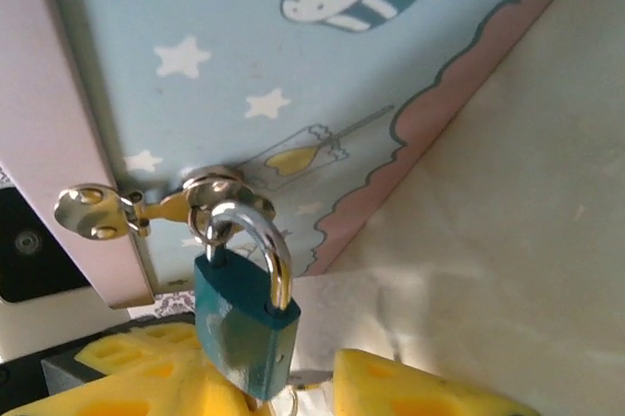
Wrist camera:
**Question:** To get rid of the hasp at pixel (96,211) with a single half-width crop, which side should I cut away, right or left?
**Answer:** Left.

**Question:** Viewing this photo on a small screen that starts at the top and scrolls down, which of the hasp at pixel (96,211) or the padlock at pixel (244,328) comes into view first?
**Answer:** The hasp.

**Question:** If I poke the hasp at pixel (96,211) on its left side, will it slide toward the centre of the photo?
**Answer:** Yes.

